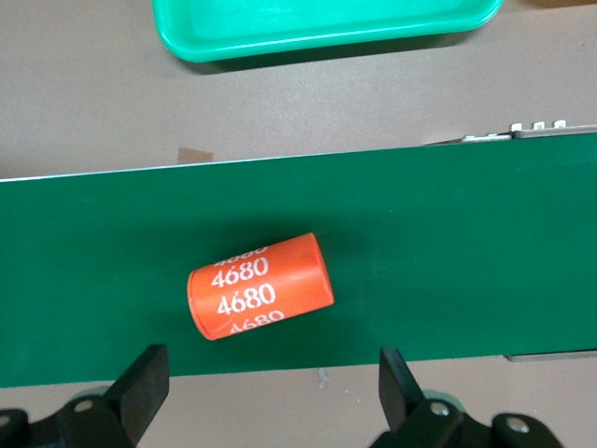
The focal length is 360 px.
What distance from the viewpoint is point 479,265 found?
9.47 inches

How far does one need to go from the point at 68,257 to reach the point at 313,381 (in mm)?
229

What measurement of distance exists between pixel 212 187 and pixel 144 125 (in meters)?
0.112

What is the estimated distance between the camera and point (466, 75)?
0.286 metres

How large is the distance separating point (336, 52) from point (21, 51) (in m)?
0.252

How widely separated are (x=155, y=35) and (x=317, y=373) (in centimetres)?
32.0

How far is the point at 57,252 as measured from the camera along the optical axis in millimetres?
240

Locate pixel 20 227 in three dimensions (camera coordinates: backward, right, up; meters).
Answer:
(-0.237, -0.186, -0.001)

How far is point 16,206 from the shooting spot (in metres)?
0.235

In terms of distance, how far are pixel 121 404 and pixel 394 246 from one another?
0.581 feet

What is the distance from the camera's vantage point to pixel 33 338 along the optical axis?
0.249 metres

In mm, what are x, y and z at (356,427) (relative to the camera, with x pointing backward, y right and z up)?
(-343, 54, -193)

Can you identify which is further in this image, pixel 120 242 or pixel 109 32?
pixel 109 32

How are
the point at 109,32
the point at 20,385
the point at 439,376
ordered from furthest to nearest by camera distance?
the point at 439,376, the point at 109,32, the point at 20,385

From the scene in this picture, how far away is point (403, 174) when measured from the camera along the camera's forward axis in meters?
0.231

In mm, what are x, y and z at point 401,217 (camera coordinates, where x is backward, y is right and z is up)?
(-235, 66, 5)

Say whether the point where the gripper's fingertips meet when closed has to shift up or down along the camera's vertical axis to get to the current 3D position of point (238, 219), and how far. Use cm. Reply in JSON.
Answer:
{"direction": "up", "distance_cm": 6.3}

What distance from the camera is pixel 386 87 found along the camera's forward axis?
0.947 feet

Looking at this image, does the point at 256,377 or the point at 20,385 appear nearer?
the point at 20,385

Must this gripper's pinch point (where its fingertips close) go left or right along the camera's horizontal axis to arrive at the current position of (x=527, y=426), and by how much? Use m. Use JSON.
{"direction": "right", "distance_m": 0.070}

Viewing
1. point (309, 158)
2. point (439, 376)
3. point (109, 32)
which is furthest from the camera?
point (439, 376)

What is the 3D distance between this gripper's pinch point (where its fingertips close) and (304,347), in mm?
89

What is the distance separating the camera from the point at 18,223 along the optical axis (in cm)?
23.7

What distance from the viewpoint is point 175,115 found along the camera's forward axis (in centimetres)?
29.4

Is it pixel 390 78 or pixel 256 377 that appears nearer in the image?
pixel 390 78

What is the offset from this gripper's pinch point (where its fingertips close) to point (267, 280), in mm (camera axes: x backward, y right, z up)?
(-31, -7, 30)

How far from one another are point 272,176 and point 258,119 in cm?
8.5
